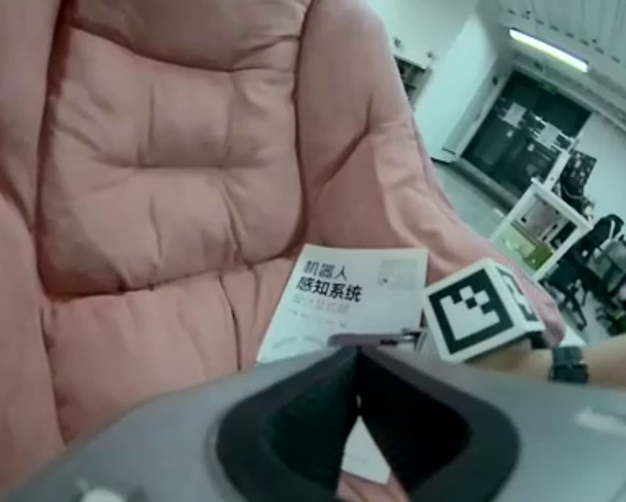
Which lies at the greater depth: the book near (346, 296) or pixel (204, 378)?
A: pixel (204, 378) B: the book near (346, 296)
B
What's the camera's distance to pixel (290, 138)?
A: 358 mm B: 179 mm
A
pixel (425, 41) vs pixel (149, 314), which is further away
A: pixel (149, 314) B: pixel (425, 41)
B
